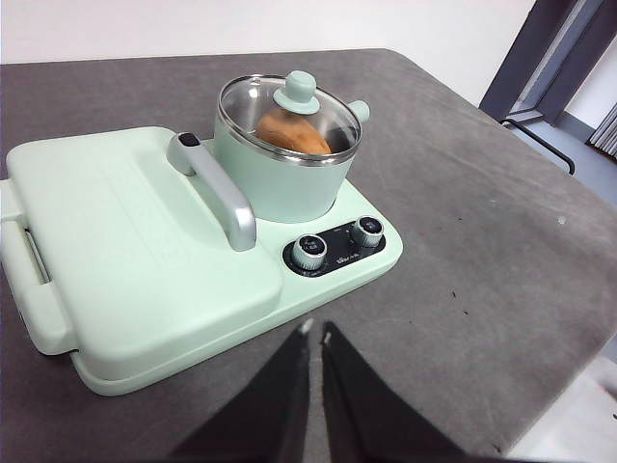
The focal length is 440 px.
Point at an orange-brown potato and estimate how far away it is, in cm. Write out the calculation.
Position in the image: (281, 127)
Edges: (260, 119), (328, 145)
Apparent size = sqrt((328 - 260)^2 + (145 - 119)^2) = 73 px
True size ≈ 7.9 cm
Depth = focal length * true size / apparent size = 440 * 7.9 / 73 = 47.6 cm
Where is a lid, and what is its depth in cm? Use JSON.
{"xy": [252, 95], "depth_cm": 49.8}
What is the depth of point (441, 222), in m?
0.656
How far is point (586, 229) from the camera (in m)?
0.755
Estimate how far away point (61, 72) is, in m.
0.657
